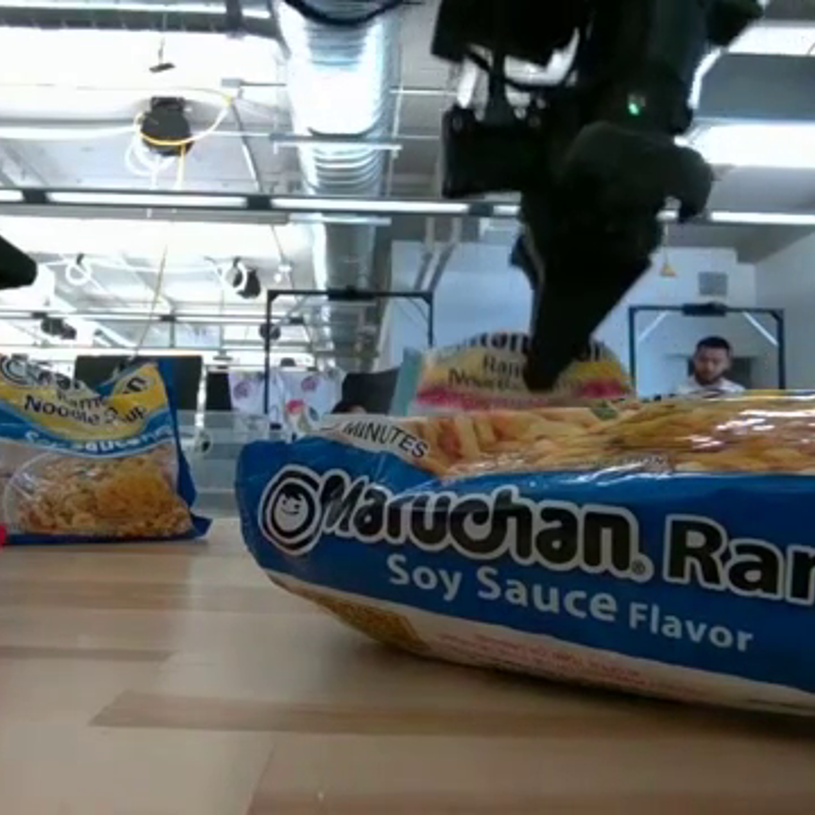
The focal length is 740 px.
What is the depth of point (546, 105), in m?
0.355
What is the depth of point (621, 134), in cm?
28.2
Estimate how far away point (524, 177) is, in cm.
38.4
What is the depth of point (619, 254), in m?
0.343
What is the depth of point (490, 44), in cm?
37.6
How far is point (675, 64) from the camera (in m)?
0.349
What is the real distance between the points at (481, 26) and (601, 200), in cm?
11.6
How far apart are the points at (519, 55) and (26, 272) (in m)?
0.289
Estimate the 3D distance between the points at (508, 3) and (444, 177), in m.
0.085
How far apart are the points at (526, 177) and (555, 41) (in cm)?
6.8
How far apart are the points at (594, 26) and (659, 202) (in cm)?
9.7
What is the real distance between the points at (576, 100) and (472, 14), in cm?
6.8
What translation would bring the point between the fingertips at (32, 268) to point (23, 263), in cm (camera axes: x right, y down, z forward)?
-0.2, -0.1, -0.6
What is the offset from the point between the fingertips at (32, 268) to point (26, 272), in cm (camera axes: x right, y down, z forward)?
-0.1, 0.4, -0.6
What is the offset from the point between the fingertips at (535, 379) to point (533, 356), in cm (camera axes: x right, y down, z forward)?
-0.3, -1.1, -0.7
